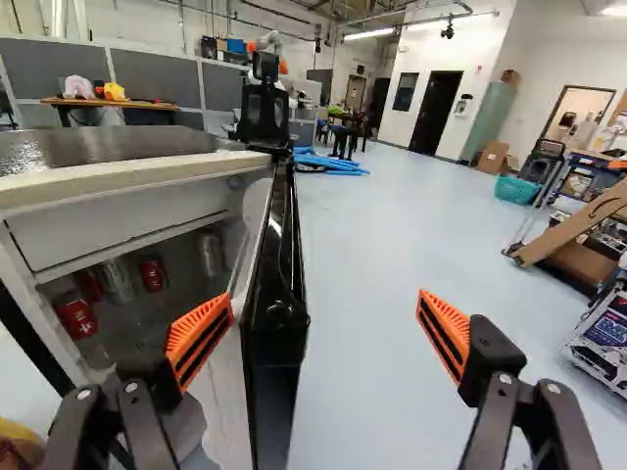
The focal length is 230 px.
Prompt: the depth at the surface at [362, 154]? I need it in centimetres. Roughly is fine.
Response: Roughly 554cm.

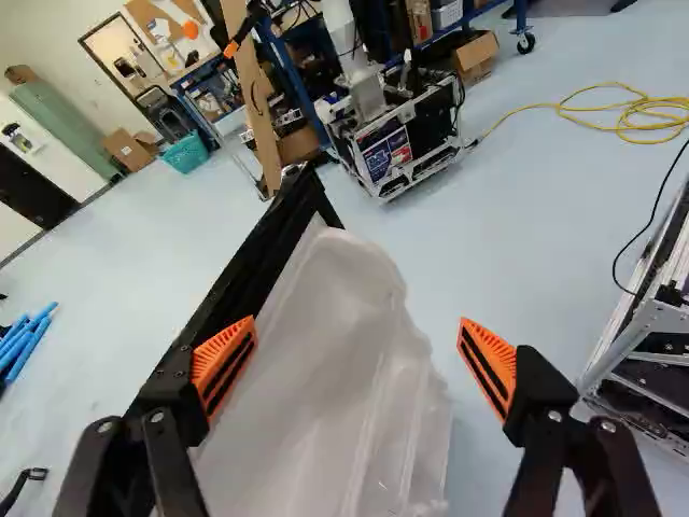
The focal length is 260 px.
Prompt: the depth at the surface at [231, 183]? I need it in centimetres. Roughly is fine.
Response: Roughly 260cm.

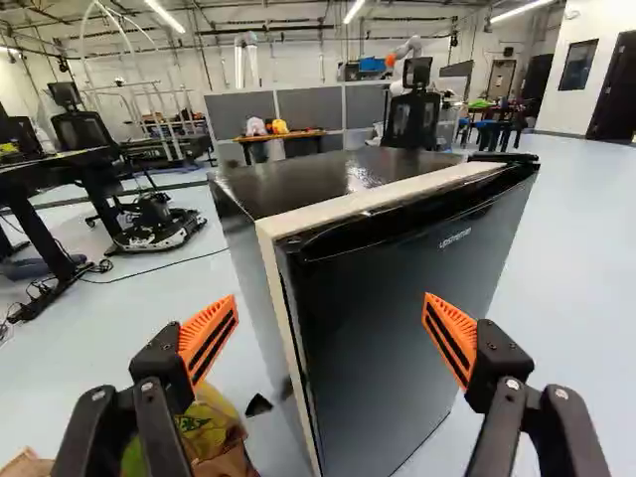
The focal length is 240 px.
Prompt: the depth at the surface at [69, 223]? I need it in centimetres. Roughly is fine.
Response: Roughly 255cm.

